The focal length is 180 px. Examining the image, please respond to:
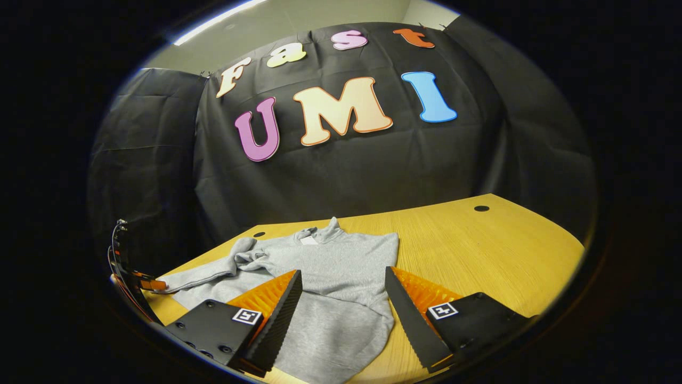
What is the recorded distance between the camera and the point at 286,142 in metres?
0.683

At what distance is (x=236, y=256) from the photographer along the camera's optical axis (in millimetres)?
373

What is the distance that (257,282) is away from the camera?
0.980 ft

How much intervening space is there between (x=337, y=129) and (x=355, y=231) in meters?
0.443

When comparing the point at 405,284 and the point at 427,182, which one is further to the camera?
the point at 427,182

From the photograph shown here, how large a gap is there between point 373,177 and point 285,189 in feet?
1.280

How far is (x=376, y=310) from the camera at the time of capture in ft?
0.637

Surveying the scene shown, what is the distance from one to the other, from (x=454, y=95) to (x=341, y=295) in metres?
0.923

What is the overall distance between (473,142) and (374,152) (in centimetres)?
46.9

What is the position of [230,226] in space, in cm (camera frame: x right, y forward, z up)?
(-67.7, 87.0, -21.0)

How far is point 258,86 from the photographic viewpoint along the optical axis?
2.073 ft

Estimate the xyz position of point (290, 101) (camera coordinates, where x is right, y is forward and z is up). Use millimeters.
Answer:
(-229, 631, 488)

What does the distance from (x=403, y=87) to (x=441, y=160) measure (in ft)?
1.275

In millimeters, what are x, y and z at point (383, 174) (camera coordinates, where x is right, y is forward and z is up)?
(163, 646, 100)

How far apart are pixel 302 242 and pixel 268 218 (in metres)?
0.399

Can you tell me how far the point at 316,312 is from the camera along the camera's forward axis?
0.204 metres

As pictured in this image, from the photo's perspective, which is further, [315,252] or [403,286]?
[315,252]

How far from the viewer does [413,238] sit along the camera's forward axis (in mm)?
397

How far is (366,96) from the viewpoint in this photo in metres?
0.580

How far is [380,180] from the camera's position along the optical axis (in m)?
0.654

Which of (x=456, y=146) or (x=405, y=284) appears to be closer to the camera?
(x=405, y=284)

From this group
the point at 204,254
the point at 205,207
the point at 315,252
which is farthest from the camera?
the point at 205,207

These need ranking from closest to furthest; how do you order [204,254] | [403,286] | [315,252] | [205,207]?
[403,286] < [315,252] < [204,254] < [205,207]
